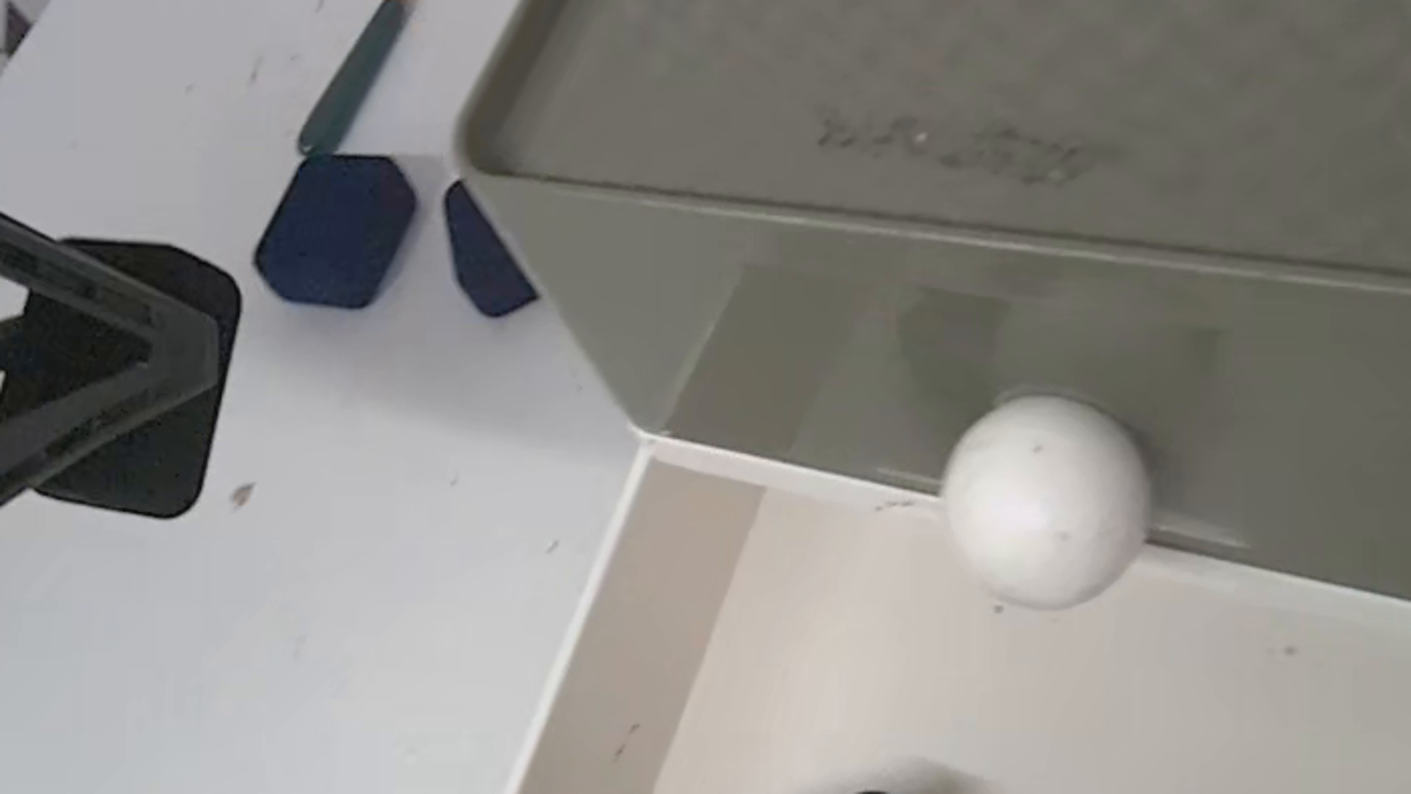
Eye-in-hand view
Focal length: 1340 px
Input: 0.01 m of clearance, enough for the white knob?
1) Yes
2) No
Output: 2
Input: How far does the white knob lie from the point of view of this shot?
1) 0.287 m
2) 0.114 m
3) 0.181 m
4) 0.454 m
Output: 3
